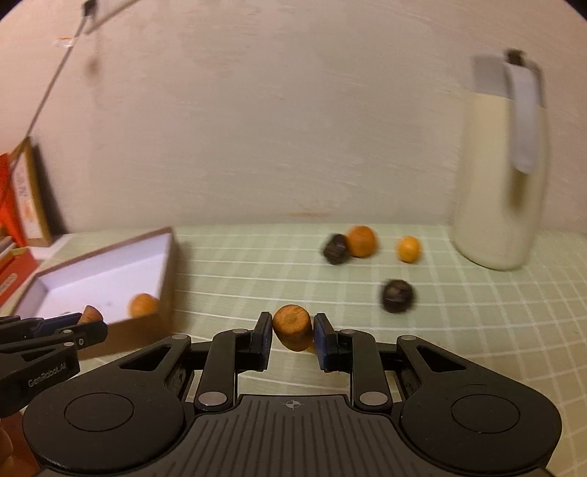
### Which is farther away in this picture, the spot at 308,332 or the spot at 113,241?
spot at 113,241

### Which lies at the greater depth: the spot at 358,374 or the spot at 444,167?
spot at 444,167

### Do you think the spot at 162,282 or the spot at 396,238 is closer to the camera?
spot at 162,282

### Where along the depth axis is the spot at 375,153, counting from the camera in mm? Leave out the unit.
389

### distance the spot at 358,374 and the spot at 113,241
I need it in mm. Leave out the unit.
600

